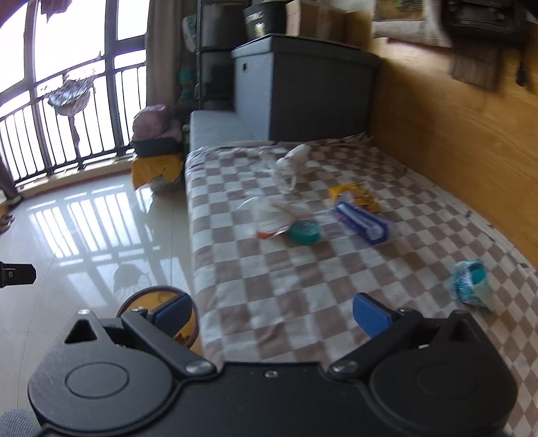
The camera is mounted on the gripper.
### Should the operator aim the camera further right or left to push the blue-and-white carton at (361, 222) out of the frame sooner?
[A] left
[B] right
A

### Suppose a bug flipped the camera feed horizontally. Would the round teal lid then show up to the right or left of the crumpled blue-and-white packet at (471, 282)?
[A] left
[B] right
B

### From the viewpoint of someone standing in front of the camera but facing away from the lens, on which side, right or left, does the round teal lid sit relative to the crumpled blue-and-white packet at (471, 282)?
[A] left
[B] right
A

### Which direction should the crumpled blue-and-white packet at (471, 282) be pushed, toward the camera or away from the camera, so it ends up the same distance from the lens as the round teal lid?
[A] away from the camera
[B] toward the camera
A

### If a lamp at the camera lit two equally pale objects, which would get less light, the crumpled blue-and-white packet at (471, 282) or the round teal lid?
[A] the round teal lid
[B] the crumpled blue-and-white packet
A

